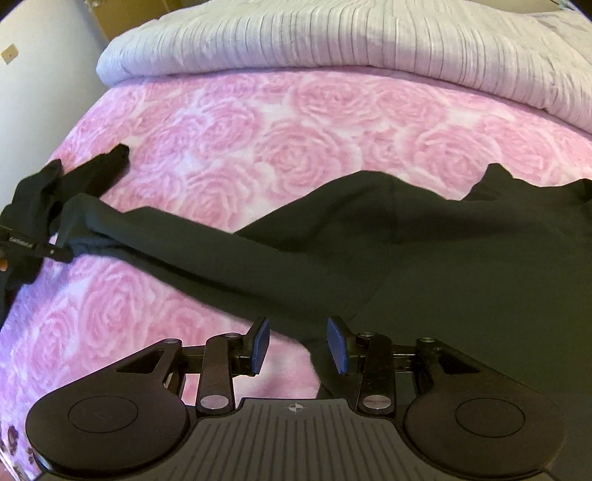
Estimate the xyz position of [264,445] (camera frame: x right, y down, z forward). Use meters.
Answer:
(-0.005, 0.036, 0.043)

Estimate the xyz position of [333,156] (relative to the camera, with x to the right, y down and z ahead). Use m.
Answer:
(0.045, -0.102, 0.271)

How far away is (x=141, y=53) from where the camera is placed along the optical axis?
0.395 metres

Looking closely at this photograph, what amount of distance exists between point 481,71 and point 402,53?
11.4cm

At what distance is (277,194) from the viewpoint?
0.262 meters

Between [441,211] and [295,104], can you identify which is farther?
[295,104]

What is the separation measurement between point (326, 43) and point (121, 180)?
357 millimetres

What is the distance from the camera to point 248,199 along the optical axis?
0.267 metres

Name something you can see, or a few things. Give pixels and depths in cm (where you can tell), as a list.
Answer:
- pink rose-patterned blanket (259,141): 30.5 cm
- folded white ribbed quilt (333,37): 29.8 cm
- white wall (33,74)
- black garment (426,259): 18.3 cm

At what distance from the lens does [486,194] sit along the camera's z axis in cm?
19.6

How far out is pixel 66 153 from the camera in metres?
0.424

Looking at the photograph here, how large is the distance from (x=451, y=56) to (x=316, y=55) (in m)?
0.200

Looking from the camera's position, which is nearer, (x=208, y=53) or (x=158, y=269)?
(x=158, y=269)

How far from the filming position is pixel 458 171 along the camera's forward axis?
0.236 metres

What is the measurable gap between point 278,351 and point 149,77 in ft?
2.140

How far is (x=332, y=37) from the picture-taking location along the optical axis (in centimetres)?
29.9

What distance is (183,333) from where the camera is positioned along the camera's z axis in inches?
8.19
